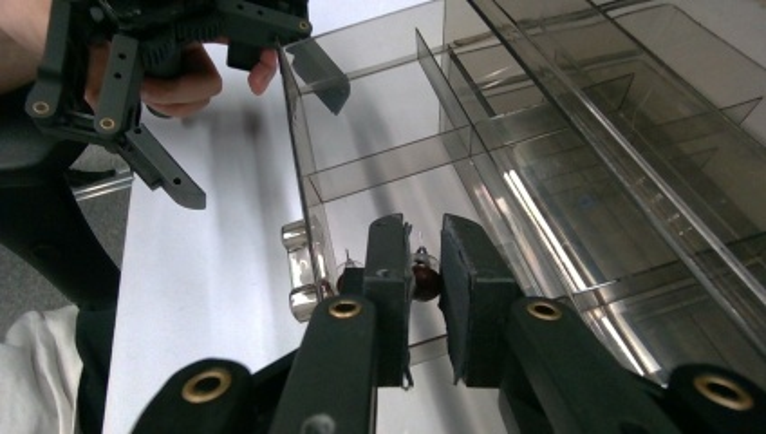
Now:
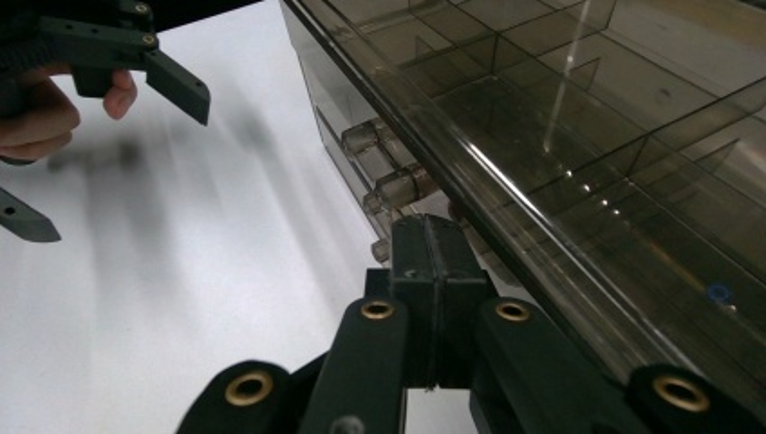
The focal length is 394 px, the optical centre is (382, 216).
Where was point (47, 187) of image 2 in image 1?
[180, 140]
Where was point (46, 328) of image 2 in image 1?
[175, 270]
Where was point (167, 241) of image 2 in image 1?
[282, 212]
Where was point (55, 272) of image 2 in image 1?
[183, 221]
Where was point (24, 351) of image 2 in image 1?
[157, 287]
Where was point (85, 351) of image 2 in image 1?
[207, 299]
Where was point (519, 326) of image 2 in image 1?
on the gripper
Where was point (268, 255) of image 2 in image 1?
hidden
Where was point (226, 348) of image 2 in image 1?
hidden
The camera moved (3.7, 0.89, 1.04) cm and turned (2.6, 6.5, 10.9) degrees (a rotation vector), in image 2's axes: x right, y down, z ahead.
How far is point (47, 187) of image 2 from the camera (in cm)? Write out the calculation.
Same point in image 1: (180, 140)
Lens distortion: small
Without the rotation = (180, 140) rotated by (-2.6, -6.5, -10.9) degrees = (111, 200)
Parallax in x = 111 - 47 = 64 px
Pixels from centre = 111 - 382 = -271 px
Depth = (focal length * move right - pixels from centre * move ahead) / parallax = (394 * 3.7 - (-271) * 1.04) / 64 = (1457.8 - (-281.84)) / 64 = 1739.64 / 64 = 27.2 cm
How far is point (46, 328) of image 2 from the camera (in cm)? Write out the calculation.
Same point in image 1: (175, 270)
Lens distortion: small
Without the rotation = (175, 270) rotated by (-2.6, -6.5, -10.9) degrees = (129, 338)
Parallax in x = 129 - 46 = 83 px
Pixels from centre = 129 - 382 = -253 px
Depth = (focal length * move right - pixels from centre * move ahead) / parallax = (394 * 3.7 - (-253) * 1.04) / 83 = (1457.8 - (-263.12)) / 83 = 1720.92 / 83 = 20.7 cm
